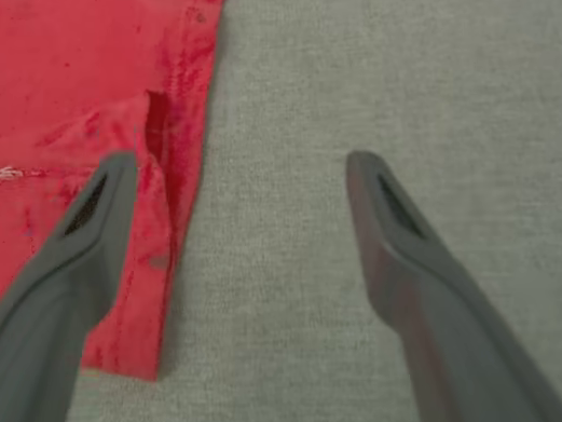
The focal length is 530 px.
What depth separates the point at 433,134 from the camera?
8.19 inches

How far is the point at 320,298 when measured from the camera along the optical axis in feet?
0.602

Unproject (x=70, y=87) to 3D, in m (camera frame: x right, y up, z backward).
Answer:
(-0.097, 0.057, -0.230)

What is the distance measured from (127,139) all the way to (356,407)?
4.91 inches

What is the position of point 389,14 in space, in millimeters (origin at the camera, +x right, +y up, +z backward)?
(51, 92, -239)

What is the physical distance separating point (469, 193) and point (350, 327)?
65 mm

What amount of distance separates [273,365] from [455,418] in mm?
114

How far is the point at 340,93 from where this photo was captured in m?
0.219

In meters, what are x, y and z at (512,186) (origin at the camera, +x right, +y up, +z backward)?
(0.083, 0.010, -0.196)

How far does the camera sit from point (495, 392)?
0.068 meters

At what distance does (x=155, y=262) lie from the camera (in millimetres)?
179

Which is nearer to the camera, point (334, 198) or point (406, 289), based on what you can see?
point (406, 289)

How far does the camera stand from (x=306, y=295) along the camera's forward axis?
18.4cm

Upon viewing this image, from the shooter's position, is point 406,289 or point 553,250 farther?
point 553,250

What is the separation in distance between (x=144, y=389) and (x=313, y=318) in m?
0.060

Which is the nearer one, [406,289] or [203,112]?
[406,289]

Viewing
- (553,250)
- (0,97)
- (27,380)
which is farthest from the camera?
(0,97)

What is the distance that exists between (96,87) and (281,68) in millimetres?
84

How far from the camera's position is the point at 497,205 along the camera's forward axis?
0.636 feet

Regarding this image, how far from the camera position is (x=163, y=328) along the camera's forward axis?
17.2 cm

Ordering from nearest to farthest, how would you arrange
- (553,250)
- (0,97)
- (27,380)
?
1. (27,380)
2. (553,250)
3. (0,97)

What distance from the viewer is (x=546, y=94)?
21.4cm

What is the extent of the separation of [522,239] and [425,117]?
0.058 metres
